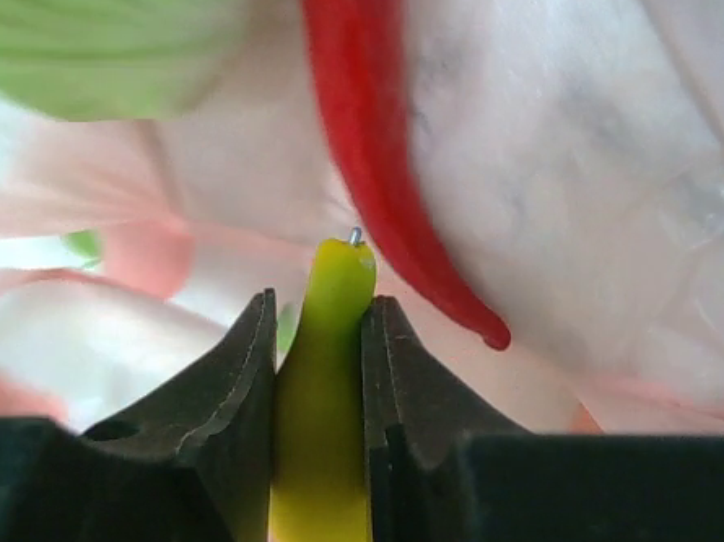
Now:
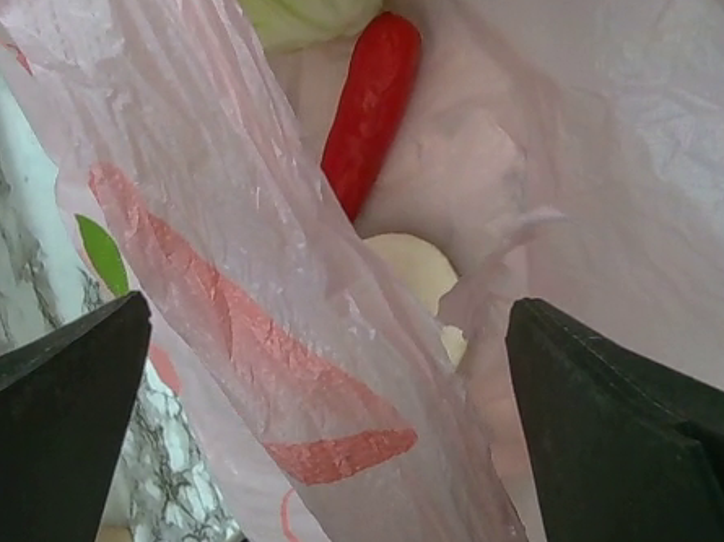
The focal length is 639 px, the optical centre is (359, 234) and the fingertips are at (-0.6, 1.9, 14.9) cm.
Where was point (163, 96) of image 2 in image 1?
out of view
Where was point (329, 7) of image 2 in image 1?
[208, 2]
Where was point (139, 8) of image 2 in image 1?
out of view
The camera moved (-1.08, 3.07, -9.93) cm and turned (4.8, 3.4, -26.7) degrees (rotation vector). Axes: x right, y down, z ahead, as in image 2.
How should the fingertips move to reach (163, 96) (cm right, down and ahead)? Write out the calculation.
In image 1: out of view, so can't triangulate
Depth ≈ 14.1 cm
Right of the camera = (x - centre x) * depth / focal length = (163 - 359) * 14.1 / 639 = -4.3 cm
Down from the camera = (y - centre y) * depth / focal length = (96 - 234) * 14.1 / 639 = -3.0 cm
From the fingertips = (right, down, depth) - fingertips = (-4.3, -3.0, 14.1) - (-0.6, 1.9, 14.9) = (-3.7, -4.9, -0.8) cm
Between the fingers? no
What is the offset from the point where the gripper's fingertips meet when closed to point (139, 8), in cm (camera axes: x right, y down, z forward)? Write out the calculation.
In image 1: out of view, so can't triangulate
Depth ≈ 13.9 cm
Right of the camera = (x - centre x) * depth / focal length = (139 - 359) * 13.9 / 639 = -4.8 cm
Down from the camera = (y - centre y) * depth / focal length = (8 - 234) * 13.9 / 639 = -4.9 cm
From the fingertips = (right, down, depth) - fingertips = (-4.8, -4.9, 13.9) - (-0.6, 1.9, 14.9) = (-4.2, -6.8, -1.0) cm
Between the fingers? no
